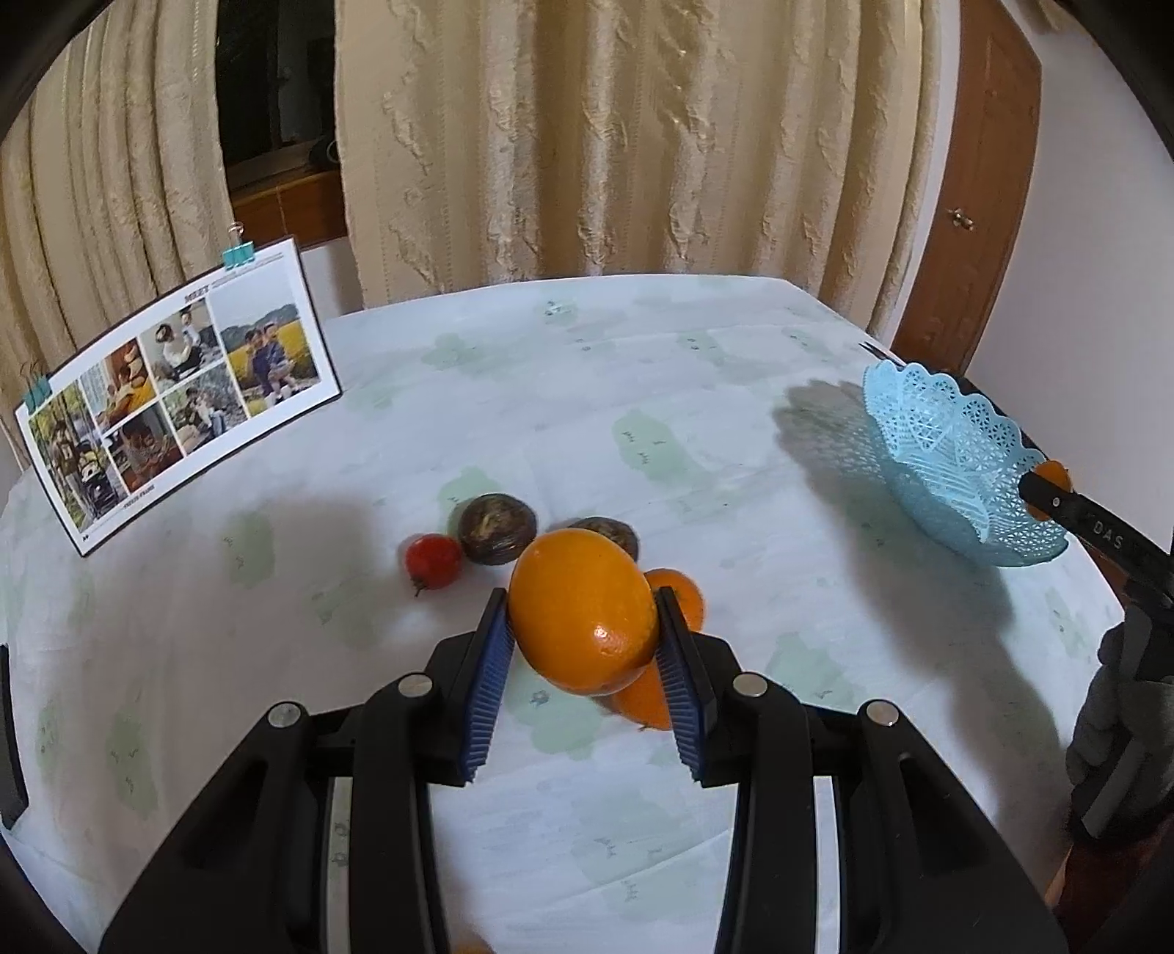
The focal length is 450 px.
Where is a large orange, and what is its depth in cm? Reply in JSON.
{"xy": [582, 613], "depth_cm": 10.1}
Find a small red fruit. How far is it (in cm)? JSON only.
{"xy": [434, 561], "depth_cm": 20.9}
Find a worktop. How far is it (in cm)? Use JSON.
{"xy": [660, 382], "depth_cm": 35.5}
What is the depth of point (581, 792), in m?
0.154
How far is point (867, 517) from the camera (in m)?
0.262
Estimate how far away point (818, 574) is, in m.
0.231
